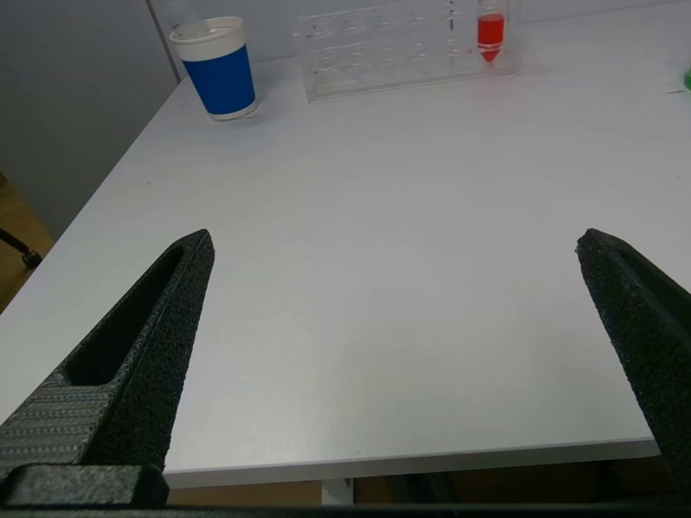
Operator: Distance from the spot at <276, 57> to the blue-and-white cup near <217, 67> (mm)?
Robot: ~229 mm.
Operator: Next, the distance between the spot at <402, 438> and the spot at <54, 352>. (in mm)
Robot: ~230 mm.
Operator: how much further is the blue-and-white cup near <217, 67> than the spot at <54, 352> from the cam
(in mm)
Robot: ~187 mm.
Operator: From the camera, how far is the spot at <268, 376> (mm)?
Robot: ~259 mm.
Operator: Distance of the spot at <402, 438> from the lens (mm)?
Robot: ~219 mm.
